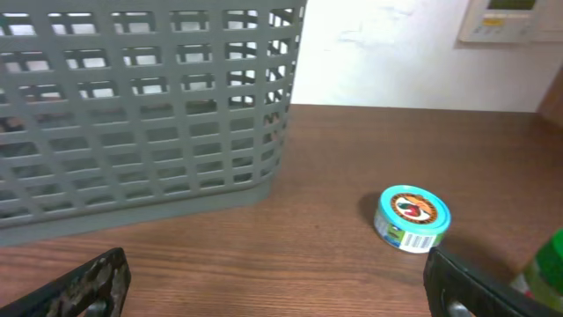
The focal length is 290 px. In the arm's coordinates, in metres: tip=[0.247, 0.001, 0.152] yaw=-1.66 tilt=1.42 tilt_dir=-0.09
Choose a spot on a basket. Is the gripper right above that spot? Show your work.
Basket: at (157, 74)
Going straight down, the gripper lands: below the image
Offset right in the image ≈ -0.093 m
Offset up in the image ≈ 0.153 m
Image right, in the arm's axes = (cos(yaw), sin(yaw)) = (cos(-1.66), sin(-1.66)) = (-0.089, -0.996)
Image up, in the arm's axes = (-sin(yaw), cos(yaw)) = (0.996, -0.089)
Move = offset right × image right + offset up × image up = -0.093 × (-0.089, -0.996) + 0.153 × (0.996, -0.089) = (0.161, 0.079) m
Target = tip + move = (0.247, 0.001) + (0.161, 0.079) = (0.408, 0.080) m
Distance to move = √(0.161² + 0.079²) = 0.179 m
Lined up (within 0.02 m)? 0.179 ≥ 0.02, so no
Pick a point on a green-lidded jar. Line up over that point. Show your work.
Green-lidded jar: at (538, 282)
Going straight down, the gripper lands: below the image
Offset right in the image ≈ 0.200 m
Offset up in the image ≈ 0.070 m
Image right, in the arm's axes = (cos(yaw), sin(yaw)) = (cos(-1.66), sin(-1.66)) = (-0.089, -0.996)
Image up, in the arm's axes = (-sin(yaw), cos(yaw)) = (0.996, -0.089)
Move = offset right × image right + offset up × image up = 0.200 × (-0.089, -0.996) + 0.070 × (0.996, -0.089) = (0.052, -0.205) m
Target = tip + move = (0.247, 0.001) + (0.052, -0.205) = (0.299, -0.204) m
Distance to move = √(0.052² + (-0.205)²) = 0.211 m
Lined up to begin with (within 0.02 m)? 0.211 ≥ 0.02, so no
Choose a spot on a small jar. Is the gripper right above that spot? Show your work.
Small jar: at (413, 218)
Going straight down, the gripper lands: below the image
Offset right in the image ≈ 0.144 m
Offset up in the image ≈ 0.154 m
Image right, in the arm's axes = (cos(yaw), sin(yaw)) = (cos(-1.66), sin(-1.66)) = (-0.089, -0.996)
Image up, in the arm's axes = (-sin(yaw), cos(yaw)) = (0.996, -0.089)
Move = offset right × image right + offset up × image up = 0.144 × (-0.089, -0.996) + 0.154 × (0.996, -0.089) = (0.141, -0.157) m
Target = tip + move = (0.247, 0.001) + (0.141, -0.157) = (0.388, -0.156) m
Distance to move = √(0.141² + (-0.157)²) = 0.211 m
Lined up (within 0.02 m)? 0.211 ≥ 0.02, so no
